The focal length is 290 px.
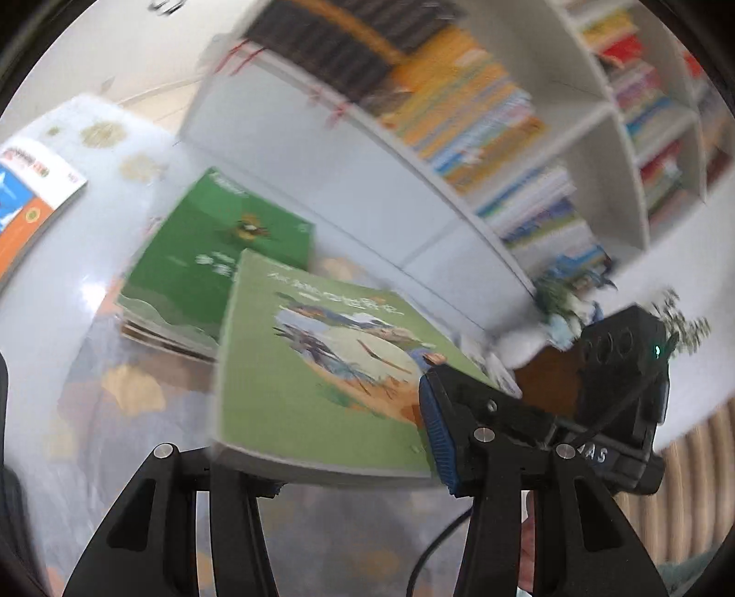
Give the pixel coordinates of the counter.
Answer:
(57, 285)

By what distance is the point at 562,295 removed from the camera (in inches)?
22.35

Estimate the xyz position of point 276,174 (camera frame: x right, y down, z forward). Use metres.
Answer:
(-0.139, -0.192, 0.394)

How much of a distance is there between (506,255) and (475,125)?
269 millimetres

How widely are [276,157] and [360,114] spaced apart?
13.9 cm

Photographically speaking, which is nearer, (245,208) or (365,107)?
(245,208)

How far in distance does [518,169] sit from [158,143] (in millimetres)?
576

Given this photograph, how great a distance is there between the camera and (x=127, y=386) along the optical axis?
14.7 cm

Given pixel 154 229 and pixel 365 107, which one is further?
pixel 365 107

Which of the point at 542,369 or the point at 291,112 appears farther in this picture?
the point at 542,369

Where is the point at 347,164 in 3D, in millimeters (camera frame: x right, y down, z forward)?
(-29, -201, 391)

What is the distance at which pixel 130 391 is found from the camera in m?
0.147

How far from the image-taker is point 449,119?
37.1cm

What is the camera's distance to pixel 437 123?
0.377 m

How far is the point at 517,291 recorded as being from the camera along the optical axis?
61.2 cm

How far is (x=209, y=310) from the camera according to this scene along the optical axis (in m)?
0.189

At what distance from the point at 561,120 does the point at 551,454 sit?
1.719ft

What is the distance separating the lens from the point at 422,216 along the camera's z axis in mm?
467

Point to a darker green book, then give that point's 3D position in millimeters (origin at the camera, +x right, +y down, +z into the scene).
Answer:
[219,244], at (-131, -49, 225)
